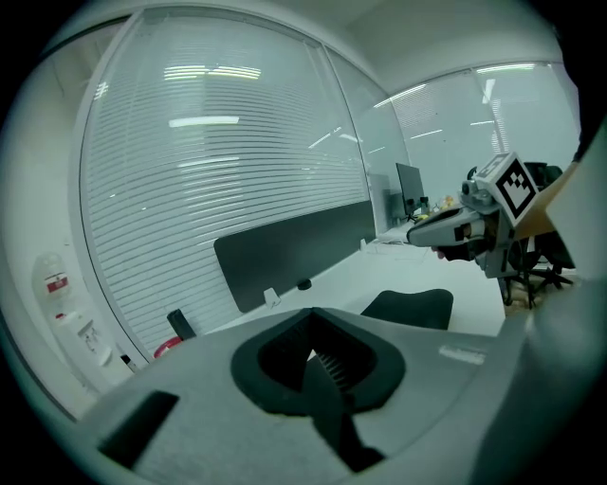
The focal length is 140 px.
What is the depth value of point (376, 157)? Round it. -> 35 inches
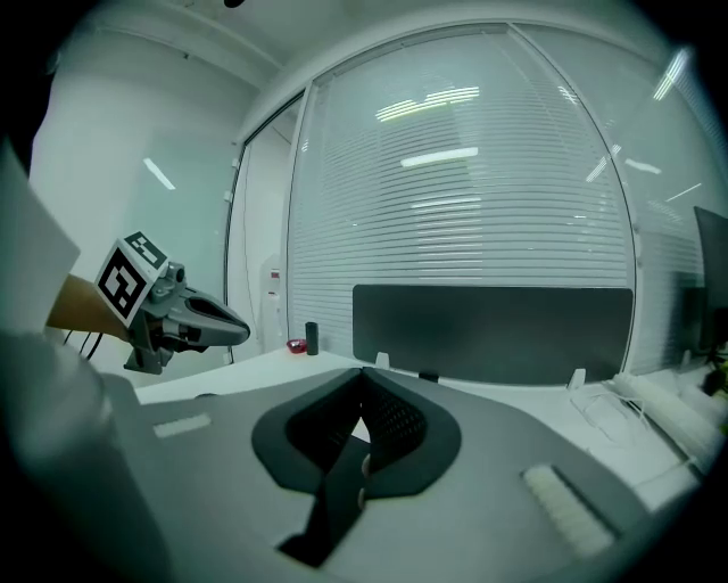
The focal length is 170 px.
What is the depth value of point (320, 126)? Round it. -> 26 inches
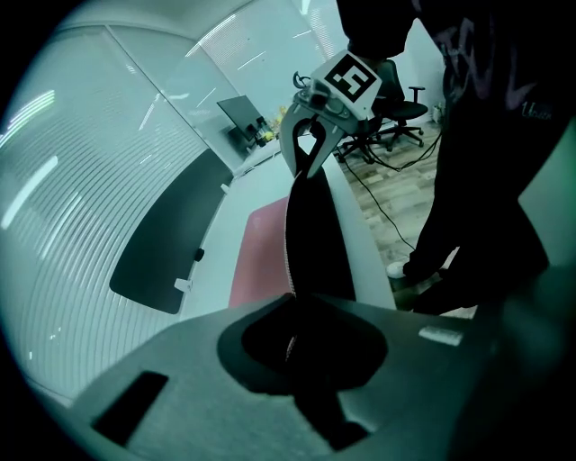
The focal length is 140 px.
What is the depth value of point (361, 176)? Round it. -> 51 inches
